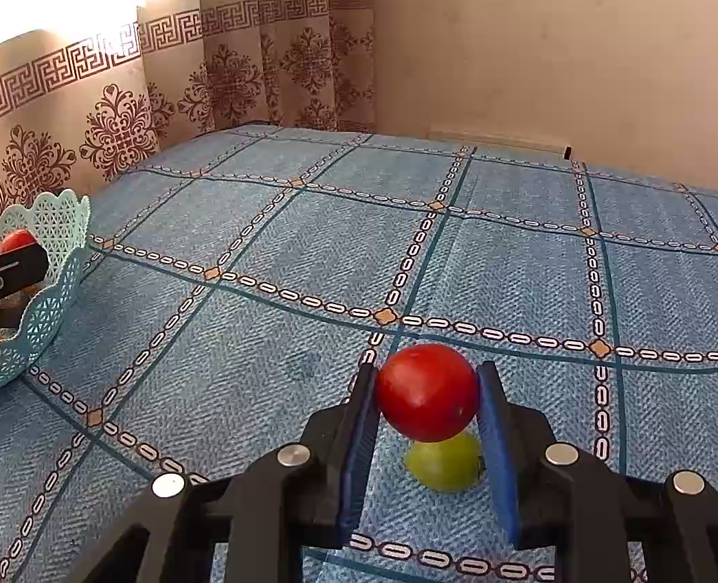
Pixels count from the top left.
Answer this for the image: the surface at (161, 315) closer to the camera than the surface at (544, 356)? Yes or no? no
what is distance of the surface at (273, 145) to the camera about 47.3 cm
dist the surface at (339, 355) to the surface at (544, 356)? about 11.3 cm
Which is the closer of the two, the surface at (587, 387) or the surface at (339, 355)? the surface at (587, 387)
How distant is the surface at (587, 387) from the surface at (161, 315)? about 26.1 cm
